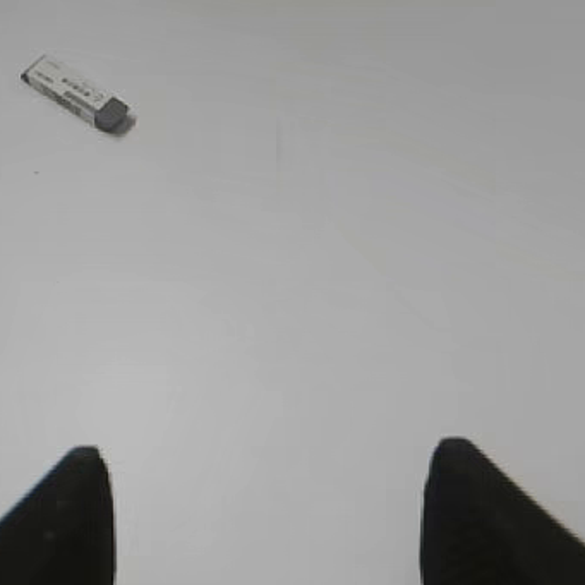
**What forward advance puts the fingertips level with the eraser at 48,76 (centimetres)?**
33.7

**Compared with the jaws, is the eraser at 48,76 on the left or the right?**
left

